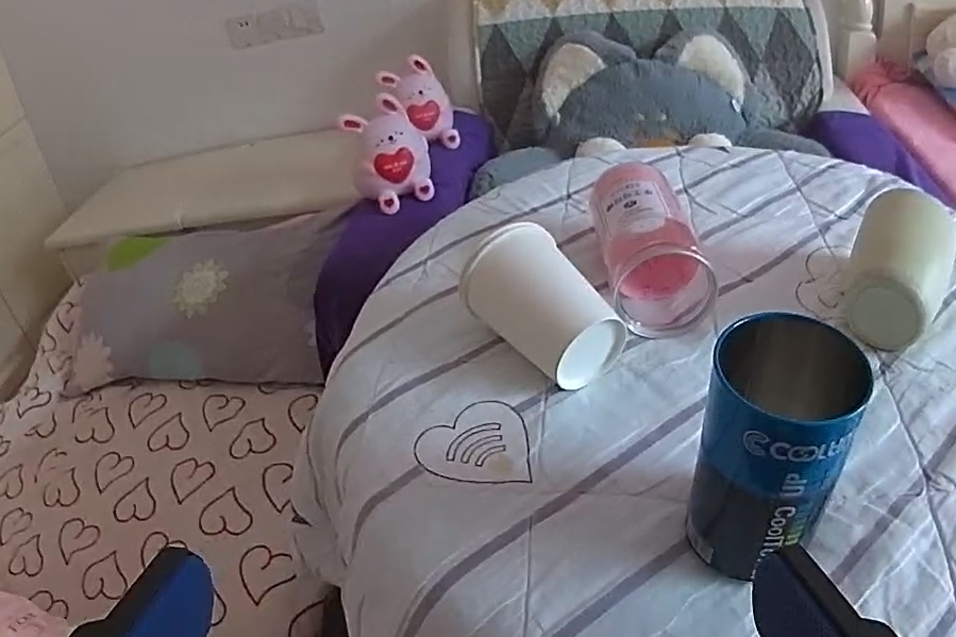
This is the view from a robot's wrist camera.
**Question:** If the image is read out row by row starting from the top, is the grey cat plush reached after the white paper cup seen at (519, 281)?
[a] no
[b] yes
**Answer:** [a]

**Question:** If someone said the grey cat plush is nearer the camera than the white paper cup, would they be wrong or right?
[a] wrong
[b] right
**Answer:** [a]

